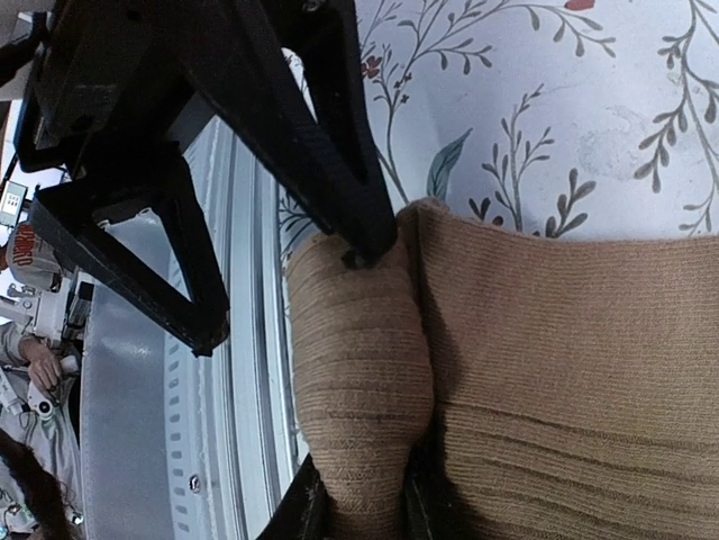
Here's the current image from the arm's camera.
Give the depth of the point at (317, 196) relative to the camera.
72 millimeters.

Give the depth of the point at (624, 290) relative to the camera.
70 millimeters.

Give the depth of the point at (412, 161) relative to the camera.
127 millimeters.

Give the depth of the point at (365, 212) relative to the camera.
79 millimeters.

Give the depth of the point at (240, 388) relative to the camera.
162 millimeters.

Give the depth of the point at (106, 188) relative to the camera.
106 millimeters.

